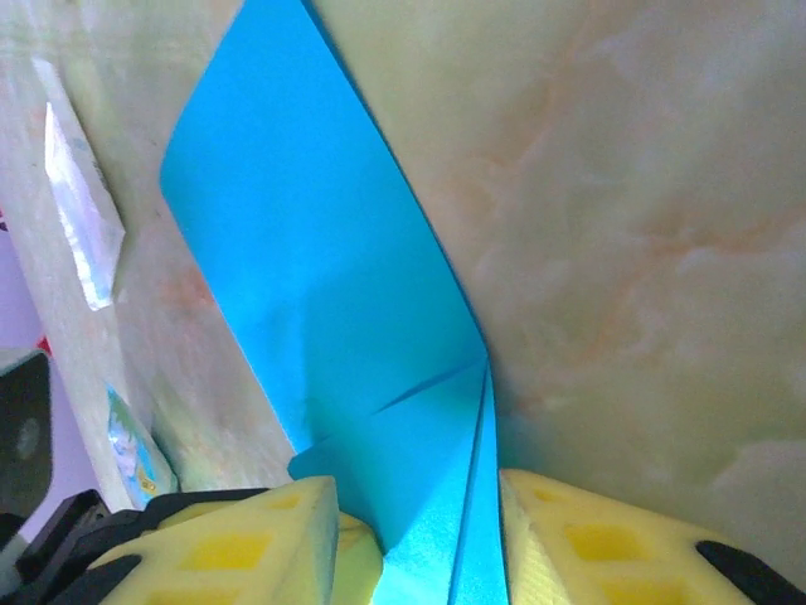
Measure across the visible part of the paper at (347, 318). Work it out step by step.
Actual size ≈ 14.9 cm
Endpoints: (221, 45), (457, 554)
Size in the image = √((457 − 221)² + (554 − 45)²) = 561 px
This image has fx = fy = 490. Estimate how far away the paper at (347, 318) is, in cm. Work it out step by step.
Distance from the camera = focal length × actual size ÷ size in the image = 490 × 14.9 ÷ 561 = 13.0 cm
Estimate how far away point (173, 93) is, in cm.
16.8
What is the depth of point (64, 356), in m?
0.50
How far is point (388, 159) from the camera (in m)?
0.10
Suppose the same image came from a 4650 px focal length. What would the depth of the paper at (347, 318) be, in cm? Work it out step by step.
Distance from the camera = focal length × actual size ÷ size in the image = 4650 × 14.9 ÷ 561 = 123.5 cm
